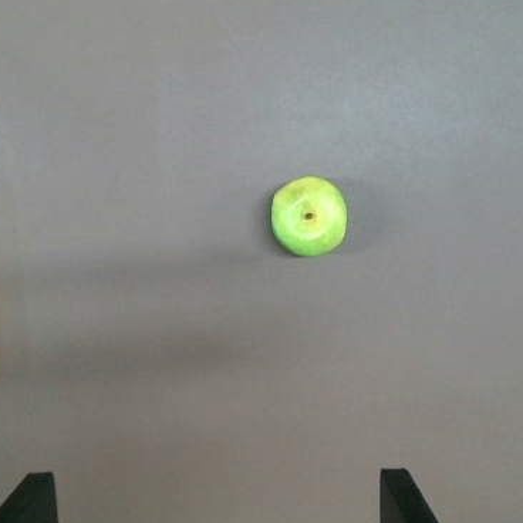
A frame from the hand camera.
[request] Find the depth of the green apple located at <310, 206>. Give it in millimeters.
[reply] Around 523 millimeters.
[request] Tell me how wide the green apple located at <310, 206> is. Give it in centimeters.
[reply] Looks like 7.0 centimeters.
